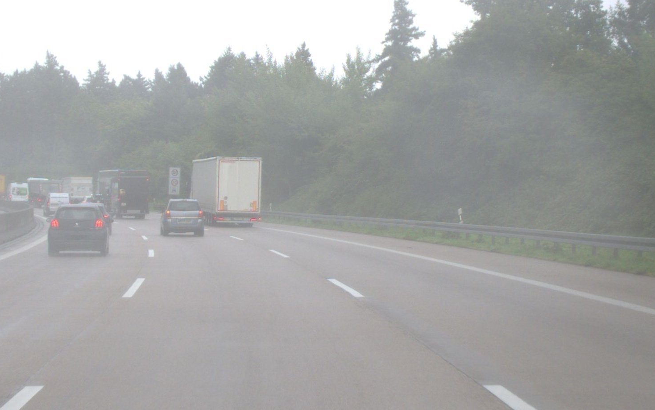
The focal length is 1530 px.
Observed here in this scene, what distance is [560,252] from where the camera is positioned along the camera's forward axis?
43.7 metres

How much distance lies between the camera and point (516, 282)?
2938 centimetres

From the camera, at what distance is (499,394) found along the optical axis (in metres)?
12.3

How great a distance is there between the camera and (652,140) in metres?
60.7

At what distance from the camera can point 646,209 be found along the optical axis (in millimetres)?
50540

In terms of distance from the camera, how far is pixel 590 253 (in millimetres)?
40540

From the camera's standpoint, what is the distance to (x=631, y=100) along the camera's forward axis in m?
63.9

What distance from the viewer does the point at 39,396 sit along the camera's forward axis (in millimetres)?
11977

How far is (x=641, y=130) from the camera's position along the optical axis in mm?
62931
